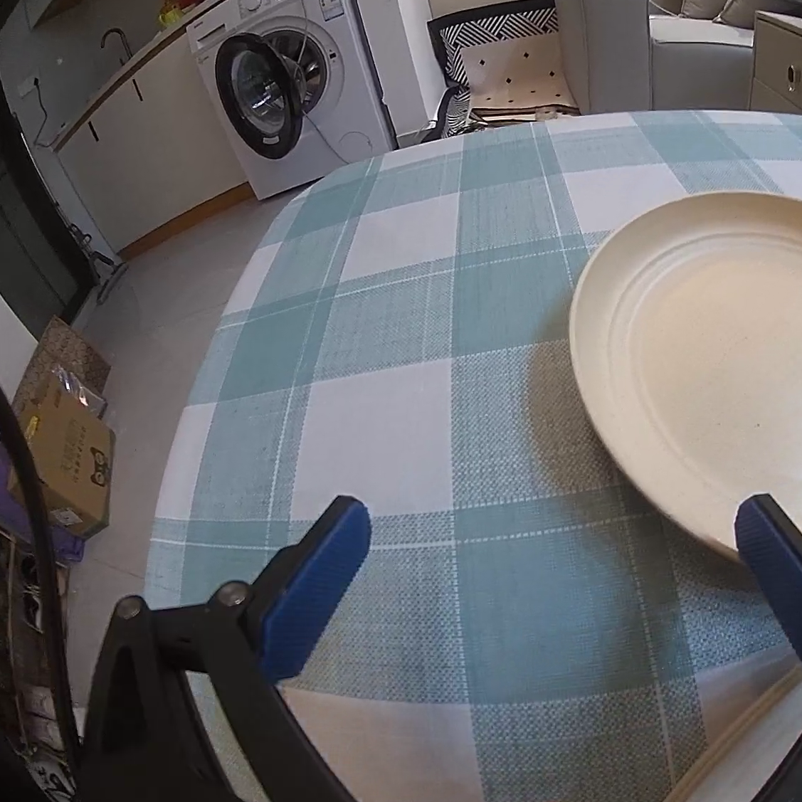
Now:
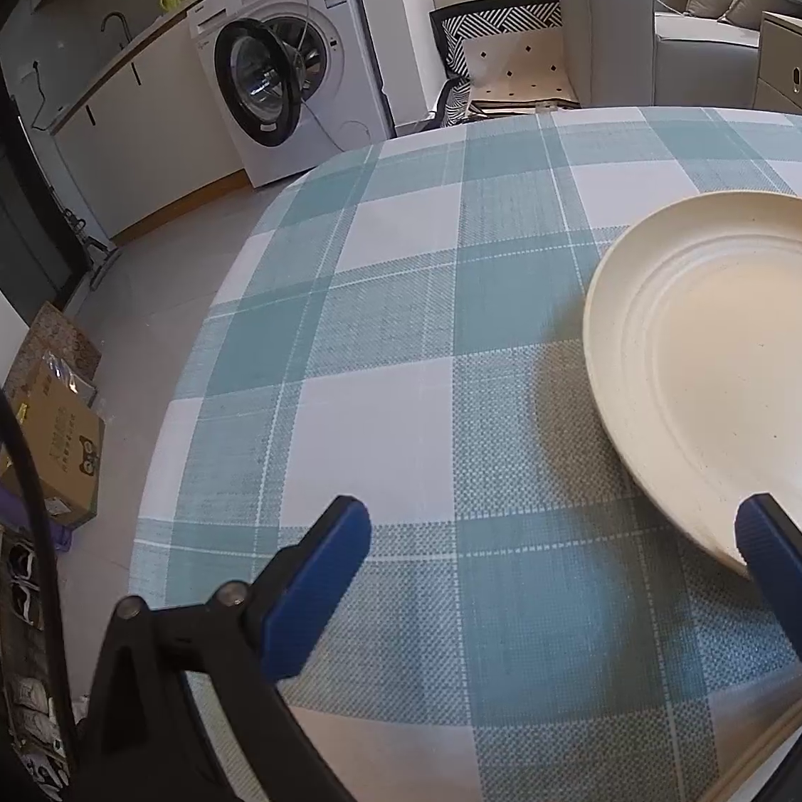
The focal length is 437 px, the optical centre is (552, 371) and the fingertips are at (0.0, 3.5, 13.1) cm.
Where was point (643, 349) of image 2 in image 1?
[629, 345]
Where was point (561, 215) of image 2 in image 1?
[553, 220]
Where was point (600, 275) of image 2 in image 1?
[586, 277]
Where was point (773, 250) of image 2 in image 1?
[758, 247]
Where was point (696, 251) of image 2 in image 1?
[681, 250]
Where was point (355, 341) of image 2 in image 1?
[359, 345]
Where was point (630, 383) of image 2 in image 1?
[617, 379]
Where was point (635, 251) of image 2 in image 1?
[621, 253]
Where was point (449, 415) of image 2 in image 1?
[447, 412]
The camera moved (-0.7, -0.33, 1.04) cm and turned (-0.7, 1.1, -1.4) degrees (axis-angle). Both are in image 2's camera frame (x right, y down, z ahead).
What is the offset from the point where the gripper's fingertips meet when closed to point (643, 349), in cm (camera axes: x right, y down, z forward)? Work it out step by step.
Same point in image 1: (629, 345)
Lens distortion: small
Without the rotation = (629, 345) rotated by (0.7, -1.1, 1.4) degrees = (621, 342)
Parallax in x = 621 - 643 = -22 px
Pixels from centre = 621 - 552 = 69 px
Depth = (focal length · move right - pixels from centre · move ahead) / parallax = (437 · (-0.7) - 69 · 1.04) / (-22) = (-305.9 - 71.76) / (-22) = -377.66 / (-22) = 17.2 cm
Right of the camera = (x - centre x) · depth / focal length = (643 - 552) · 17.2 / 437 = 3.6 cm
Down from the camera = (y - centre y) · depth / focal length = (349 - 371) · 17.2 / 437 = -0.9 cm
Offset = (right, down, depth) - fingertips = (3.6, -0.9, 17.2) - (0.0, 3.5, 13.1) = (3.6, -4.4, 4.1) cm
Between the fingers? no
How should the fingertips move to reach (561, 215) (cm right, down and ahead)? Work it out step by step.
Same point in image 1: (553, 220)
Lens distortion: small
Without the rotation = (553, 220) rotated by (0.7, -1.1, 1.4) degrees = (548, 214)
Parallax in x = 548 - 561 = -13 px
Pixels from centre = 548 - 552 = -4 px
Depth = (focal length · move right - pixels from centre · move ahead) / parallax = (437 · (-0.7) - (-4) · 1.04) / (-13) = (-305.9 - (-4.16)) / (-13) = -301.74 / (-13) = 23.2 cm
Right of the camera ≈ 0.5 cm
Down from the camera ≈ -8.7 cm
Offset = (right, down, depth) - fingertips = (0.5, -8.7, 23.2) - (0.0, 3.5, 13.1) = (0.5, -12.2, 10.1) cm
Between the fingers? no
